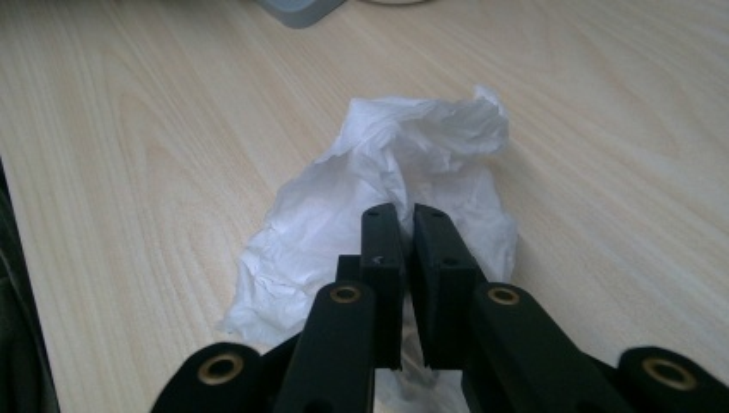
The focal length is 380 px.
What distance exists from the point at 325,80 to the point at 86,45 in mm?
151

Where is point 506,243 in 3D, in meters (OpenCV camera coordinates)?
(0.036, 0.009, 0.094)

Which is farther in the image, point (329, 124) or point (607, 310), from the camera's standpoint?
point (329, 124)

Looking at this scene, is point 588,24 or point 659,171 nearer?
point 659,171

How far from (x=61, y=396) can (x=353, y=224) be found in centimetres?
13.2

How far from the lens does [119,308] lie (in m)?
0.15

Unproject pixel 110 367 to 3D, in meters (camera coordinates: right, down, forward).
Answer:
(-0.094, 0.060, 0.137)

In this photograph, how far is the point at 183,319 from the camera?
0.14 m

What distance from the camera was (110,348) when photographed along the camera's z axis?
0.459 ft

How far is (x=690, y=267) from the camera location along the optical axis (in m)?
0.12

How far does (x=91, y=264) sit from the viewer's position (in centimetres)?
15.6

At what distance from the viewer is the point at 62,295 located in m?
0.15

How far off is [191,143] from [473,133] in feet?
0.43

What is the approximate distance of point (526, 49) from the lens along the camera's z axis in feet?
0.55

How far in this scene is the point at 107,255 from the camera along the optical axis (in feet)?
0.51

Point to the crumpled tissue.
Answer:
(404, 198)

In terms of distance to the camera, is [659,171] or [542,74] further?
[542,74]

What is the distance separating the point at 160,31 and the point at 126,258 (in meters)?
0.13
